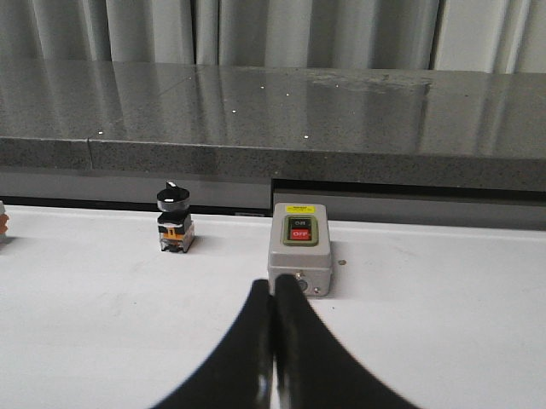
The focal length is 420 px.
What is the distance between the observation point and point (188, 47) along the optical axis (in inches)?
41.98

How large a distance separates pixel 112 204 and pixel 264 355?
0.53 metres

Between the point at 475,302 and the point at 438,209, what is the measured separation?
14.9 cm

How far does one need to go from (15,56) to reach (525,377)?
1322 millimetres

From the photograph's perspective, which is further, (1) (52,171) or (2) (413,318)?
(1) (52,171)

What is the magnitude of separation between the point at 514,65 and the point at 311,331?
1.16 m

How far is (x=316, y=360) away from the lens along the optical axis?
0.07m

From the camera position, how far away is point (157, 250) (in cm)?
46.9

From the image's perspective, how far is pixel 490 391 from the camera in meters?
0.31

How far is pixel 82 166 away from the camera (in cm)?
52.2

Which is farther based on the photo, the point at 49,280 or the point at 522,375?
the point at 49,280

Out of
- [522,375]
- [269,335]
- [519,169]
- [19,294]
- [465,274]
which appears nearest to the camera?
[269,335]

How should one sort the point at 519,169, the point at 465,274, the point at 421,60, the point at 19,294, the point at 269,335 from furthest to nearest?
the point at 421,60 > the point at 519,169 > the point at 465,274 > the point at 19,294 > the point at 269,335

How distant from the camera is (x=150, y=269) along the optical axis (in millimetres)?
438

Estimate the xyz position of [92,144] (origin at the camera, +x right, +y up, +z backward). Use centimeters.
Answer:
(-21.4, 6.1, -50.9)

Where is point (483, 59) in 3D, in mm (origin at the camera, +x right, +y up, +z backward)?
(522, 333, -1040)

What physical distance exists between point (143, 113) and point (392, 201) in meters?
0.38

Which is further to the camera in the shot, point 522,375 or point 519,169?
point 519,169

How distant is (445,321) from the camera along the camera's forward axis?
0.37 meters

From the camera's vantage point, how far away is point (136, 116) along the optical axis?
2.020ft

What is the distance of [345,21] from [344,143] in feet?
2.23

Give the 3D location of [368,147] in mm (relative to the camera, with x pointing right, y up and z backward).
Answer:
(117, 56, -502)

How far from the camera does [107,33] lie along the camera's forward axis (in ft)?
3.61
